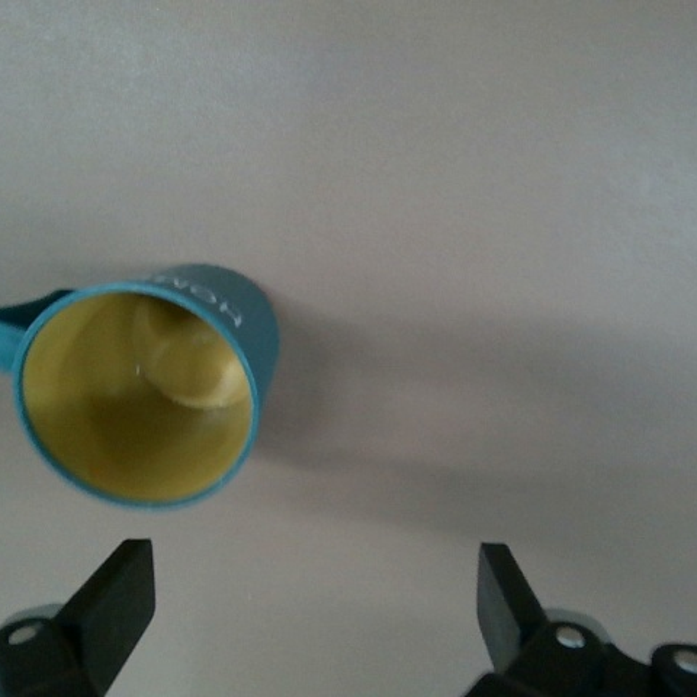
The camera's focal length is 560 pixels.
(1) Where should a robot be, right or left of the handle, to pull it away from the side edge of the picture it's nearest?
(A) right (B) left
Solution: (A)
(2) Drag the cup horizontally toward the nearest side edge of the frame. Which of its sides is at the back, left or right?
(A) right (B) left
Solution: (A)
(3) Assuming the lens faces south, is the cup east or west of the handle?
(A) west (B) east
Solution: (A)
